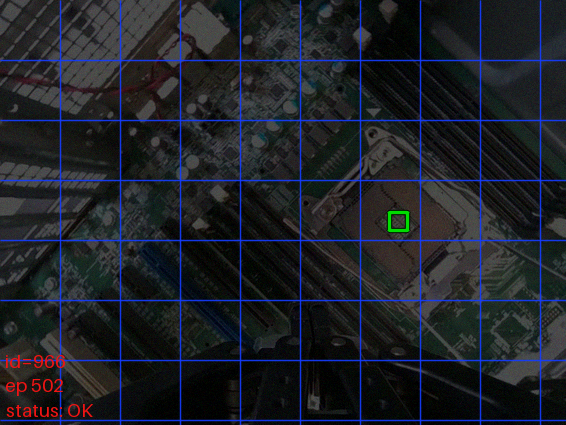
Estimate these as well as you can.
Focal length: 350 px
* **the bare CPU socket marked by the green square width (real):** 6 cm
